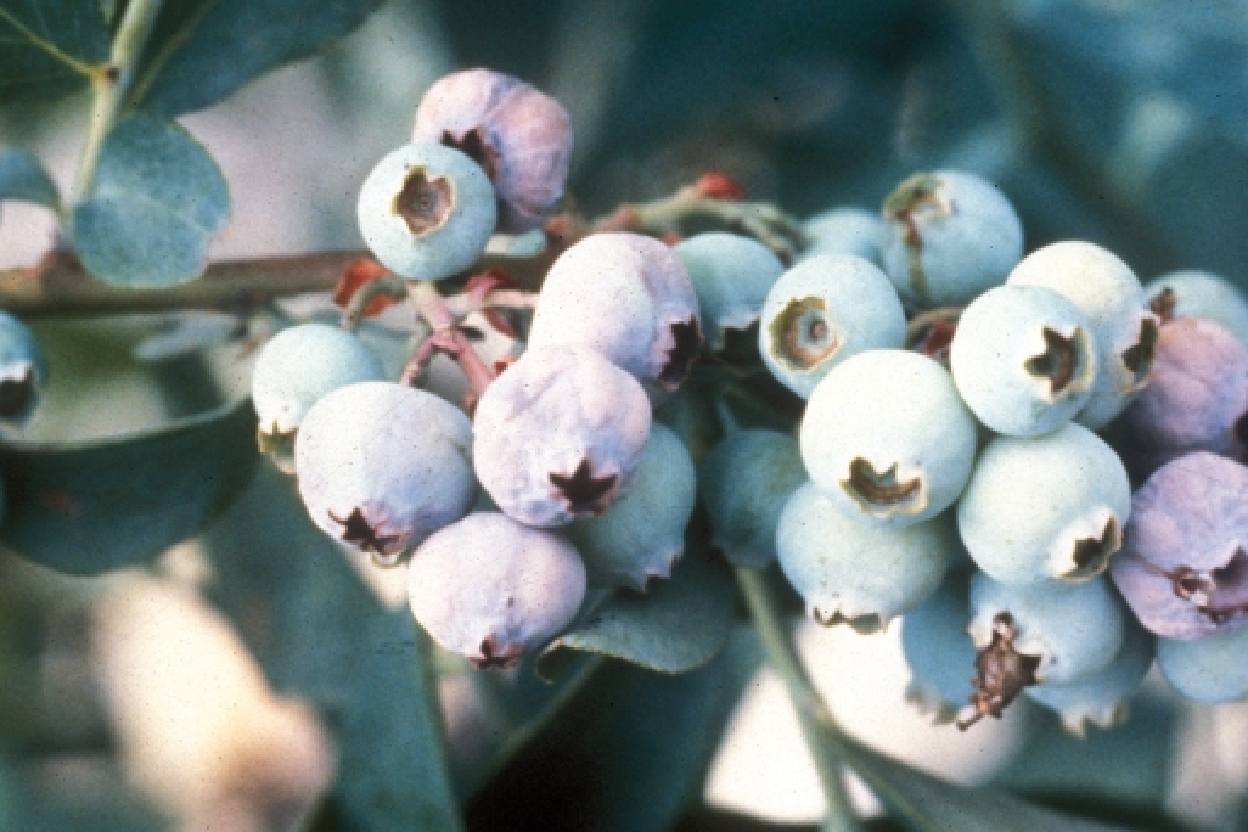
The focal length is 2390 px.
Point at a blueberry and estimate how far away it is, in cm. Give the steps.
Location: (1202, 548)
Endpoints: (1154, 631), (1246, 470)
Size in pixels = √((1246 − 1154)² + (631 − 470)²) = 185 px
Actual size ≈ 1.4 cm
Distance from the camera = focal length × actual size / size in pixels = 2390 × 1.4 / 185 = 18.1 cm
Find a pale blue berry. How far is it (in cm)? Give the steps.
Location: (1103, 319)
Endpoints: (1066, 242), (1132, 395)
Size in pixels = √((1132 − 1066)² + (395 − 242)²) = 167 px
Actual size ≈ 1.2 cm
Distance from the camera = focal length × actual size / size in pixels = 2390 × 1.2 / 167 = 17.2 cm
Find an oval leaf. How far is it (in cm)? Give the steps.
Location: (125, 490)
Endpoints: (3, 524), (256, 453)
Size in pixels = √((256 − 3)² + (524 − 453)²) = 263 px
Actual size ≈ 2.3 cm
Distance from the camera = focal length × actual size / size in pixels = 2390 × 2.3 / 263 = 20.9 cm
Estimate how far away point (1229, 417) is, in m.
0.183
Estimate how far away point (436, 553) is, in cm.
17.0
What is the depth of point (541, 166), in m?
0.188
